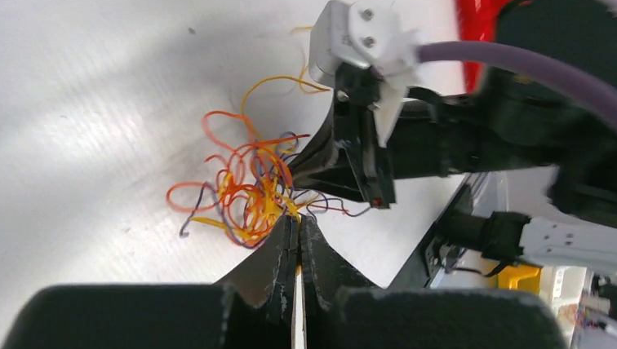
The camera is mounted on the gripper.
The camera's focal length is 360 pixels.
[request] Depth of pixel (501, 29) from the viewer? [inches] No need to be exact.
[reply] 7 in.
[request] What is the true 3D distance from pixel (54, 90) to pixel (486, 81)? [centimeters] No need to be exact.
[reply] My estimate is 26 cm.
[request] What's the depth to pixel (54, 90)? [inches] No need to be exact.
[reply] Somewhere near 8 in.
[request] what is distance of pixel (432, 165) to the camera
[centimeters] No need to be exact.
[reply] I'd estimate 25 cm.
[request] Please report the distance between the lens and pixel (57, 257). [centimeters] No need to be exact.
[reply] Its depth is about 22 cm.
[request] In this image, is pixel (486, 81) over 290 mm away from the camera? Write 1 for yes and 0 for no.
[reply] 0
